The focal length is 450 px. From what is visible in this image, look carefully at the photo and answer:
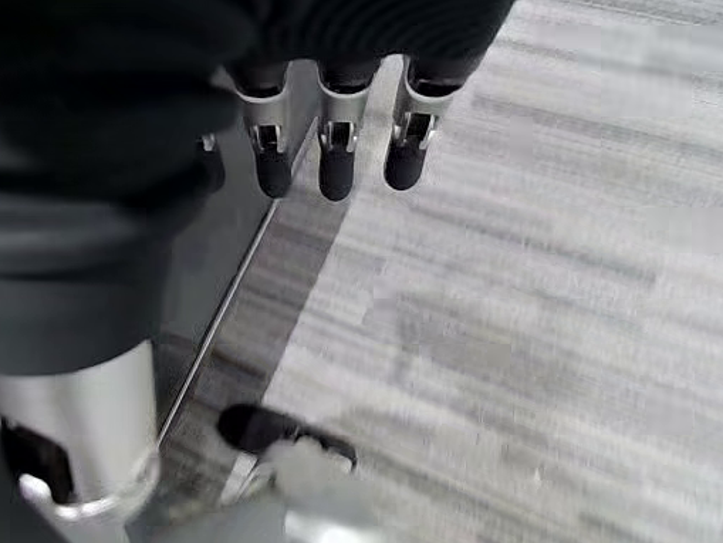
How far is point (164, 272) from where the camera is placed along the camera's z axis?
0.08 meters

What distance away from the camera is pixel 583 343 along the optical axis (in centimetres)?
59.9

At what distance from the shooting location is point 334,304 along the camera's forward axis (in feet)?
2.03

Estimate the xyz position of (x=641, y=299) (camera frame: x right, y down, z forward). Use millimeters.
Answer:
(350, 37, 615)

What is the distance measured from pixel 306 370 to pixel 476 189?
1.152 ft

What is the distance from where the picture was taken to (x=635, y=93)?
713mm

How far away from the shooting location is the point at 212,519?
0.706ft

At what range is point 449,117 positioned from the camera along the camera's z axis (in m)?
0.71

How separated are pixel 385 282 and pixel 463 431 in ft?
0.71

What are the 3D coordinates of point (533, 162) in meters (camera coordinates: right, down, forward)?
(0.239, -0.152, 0.682)

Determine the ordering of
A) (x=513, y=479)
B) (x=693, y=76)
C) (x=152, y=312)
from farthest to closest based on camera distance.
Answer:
1. (x=693, y=76)
2. (x=513, y=479)
3. (x=152, y=312)

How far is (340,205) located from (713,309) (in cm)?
49.0

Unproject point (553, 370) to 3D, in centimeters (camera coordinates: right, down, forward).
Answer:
(23.6, 12.4, 58.9)

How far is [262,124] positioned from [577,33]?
75.9cm

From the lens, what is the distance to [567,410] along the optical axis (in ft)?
1.88

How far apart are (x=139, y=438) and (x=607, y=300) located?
2.076 ft

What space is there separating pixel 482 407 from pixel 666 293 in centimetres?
27.5

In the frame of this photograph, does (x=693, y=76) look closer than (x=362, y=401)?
No

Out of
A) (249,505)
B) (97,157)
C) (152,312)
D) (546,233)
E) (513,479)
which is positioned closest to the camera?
(97,157)

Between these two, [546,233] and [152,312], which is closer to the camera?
[152,312]

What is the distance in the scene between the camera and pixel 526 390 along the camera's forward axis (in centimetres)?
58.1

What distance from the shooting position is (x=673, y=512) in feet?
1.76

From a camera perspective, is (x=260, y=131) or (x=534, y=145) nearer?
(x=260, y=131)
